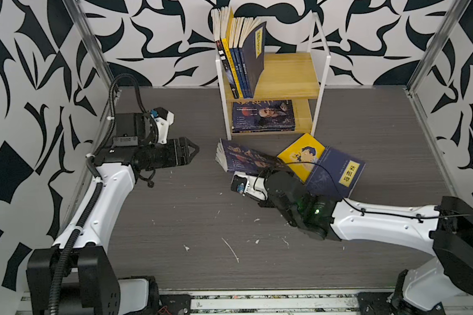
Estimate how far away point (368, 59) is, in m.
1.200
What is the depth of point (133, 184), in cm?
59.3
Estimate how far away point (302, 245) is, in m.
0.861
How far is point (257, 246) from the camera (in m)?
0.859
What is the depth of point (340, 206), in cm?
59.8
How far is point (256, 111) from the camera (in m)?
1.084
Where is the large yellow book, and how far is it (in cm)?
(227, 39), 78.9 cm
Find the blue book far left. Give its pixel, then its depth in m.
(241, 35), 0.820 m
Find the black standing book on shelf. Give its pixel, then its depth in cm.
(218, 29), 79.2 cm
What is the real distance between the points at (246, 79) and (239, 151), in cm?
20.4
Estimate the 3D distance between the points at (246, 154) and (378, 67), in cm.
67.8
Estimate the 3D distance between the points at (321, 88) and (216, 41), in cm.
33.2
